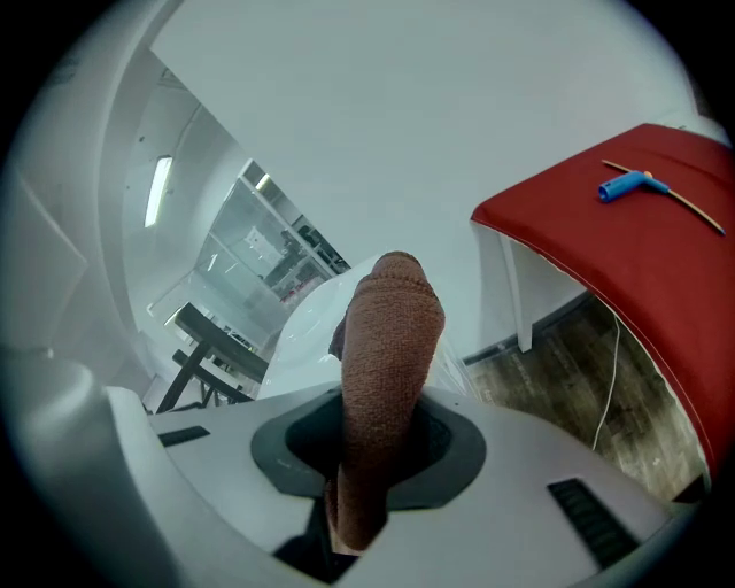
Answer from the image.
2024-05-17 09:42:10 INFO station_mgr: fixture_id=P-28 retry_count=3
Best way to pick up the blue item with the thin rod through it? Grip it by the thicker blue body and keep the long thin rod clear of anything it could snag.
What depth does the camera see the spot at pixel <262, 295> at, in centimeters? 315.5 centimeters
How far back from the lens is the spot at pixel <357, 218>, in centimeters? 44.2 centimeters
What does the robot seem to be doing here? It seems to be handling a brown fabric item, though the exact goal isn't clear.
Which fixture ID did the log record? P-28
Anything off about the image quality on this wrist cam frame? Fisheye distortion, dark corners, slightly soft
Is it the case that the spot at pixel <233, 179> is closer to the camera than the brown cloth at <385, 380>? no
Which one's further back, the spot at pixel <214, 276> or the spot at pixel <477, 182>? the spot at pixel <214, 276>
